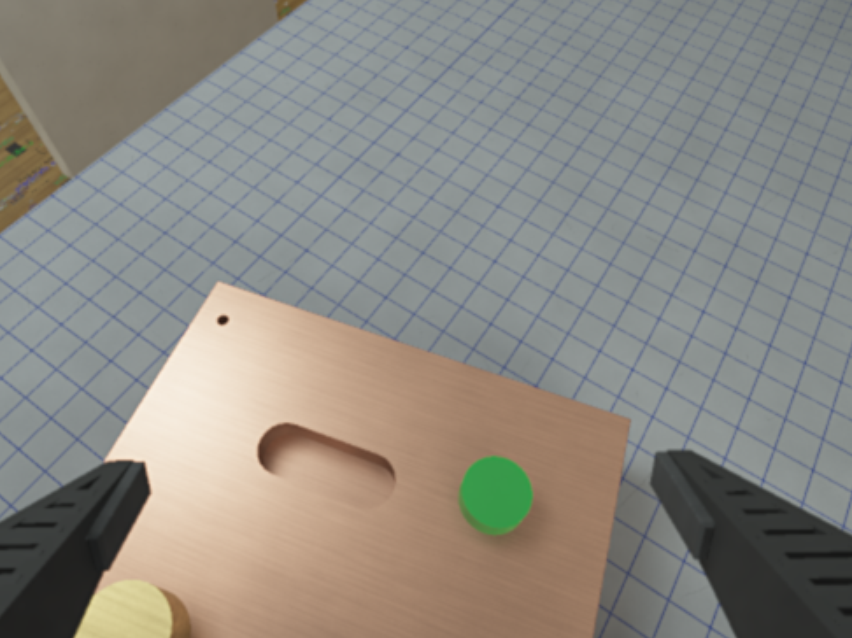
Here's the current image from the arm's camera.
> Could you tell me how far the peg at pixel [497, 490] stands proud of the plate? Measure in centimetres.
1 cm
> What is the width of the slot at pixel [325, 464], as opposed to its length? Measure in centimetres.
2 cm
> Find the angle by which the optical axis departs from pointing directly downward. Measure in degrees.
30 deg
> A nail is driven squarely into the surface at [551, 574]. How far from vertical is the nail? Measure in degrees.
0 deg
